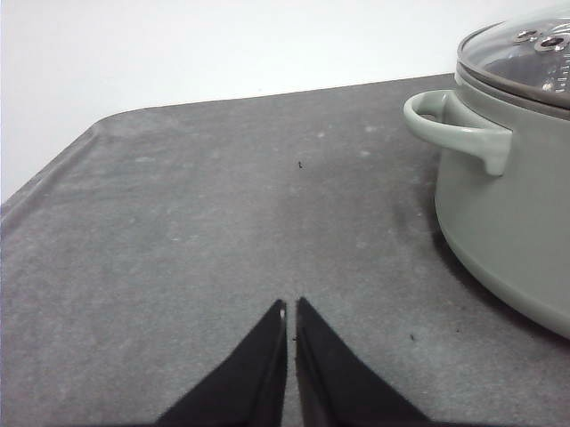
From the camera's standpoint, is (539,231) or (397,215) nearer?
(539,231)

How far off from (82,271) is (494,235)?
1.043 feet

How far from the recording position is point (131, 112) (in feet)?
2.393

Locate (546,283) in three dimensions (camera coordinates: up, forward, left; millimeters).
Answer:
(-36, 208, -128)

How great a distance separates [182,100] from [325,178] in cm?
40.9

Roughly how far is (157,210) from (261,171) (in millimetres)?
124

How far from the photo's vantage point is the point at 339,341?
0.083 m

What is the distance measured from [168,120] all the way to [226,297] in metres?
0.455

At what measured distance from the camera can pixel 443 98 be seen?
0.832 feet

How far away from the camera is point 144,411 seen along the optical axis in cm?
23.0

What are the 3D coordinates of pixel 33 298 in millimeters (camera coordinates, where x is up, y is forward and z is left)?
(-68, 323, 209)

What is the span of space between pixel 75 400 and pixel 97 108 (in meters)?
0.615

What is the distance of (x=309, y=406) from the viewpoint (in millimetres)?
84

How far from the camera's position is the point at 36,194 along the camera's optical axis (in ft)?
1.573

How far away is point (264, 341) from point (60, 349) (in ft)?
0.840

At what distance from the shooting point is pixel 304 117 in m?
0.606

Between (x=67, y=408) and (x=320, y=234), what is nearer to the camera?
(x=67, y=408)

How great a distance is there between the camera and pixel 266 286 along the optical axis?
0.305 m

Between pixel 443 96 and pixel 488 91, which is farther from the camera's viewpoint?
pixel 443 96

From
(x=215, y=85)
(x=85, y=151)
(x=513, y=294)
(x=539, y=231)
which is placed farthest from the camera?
(x=215, y=85)

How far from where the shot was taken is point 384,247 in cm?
32.7

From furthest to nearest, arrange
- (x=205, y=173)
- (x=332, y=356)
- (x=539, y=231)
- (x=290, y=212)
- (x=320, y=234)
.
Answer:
(x=205, y=173) → (x=290, y=212) → (x=320, y=234) → (x=539, y=231) → (x=332, y=356)

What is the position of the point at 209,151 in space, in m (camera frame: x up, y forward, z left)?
(0.082, 0.538, 0.115)
